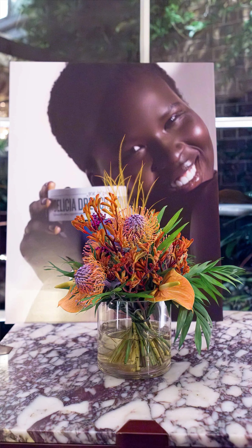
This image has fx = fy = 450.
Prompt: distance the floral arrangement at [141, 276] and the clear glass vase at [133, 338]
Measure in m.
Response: Somewhere around 0.164 m.

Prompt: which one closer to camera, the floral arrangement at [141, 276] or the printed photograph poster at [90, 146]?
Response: the floral arrangement

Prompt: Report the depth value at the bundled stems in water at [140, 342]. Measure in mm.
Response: Roughly 1053 mm from the viewpoint.

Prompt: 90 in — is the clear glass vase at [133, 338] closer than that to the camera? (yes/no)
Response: Yes

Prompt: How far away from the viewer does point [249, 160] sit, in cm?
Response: Close to 154.1 cm.

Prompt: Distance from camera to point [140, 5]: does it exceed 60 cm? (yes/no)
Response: Yes

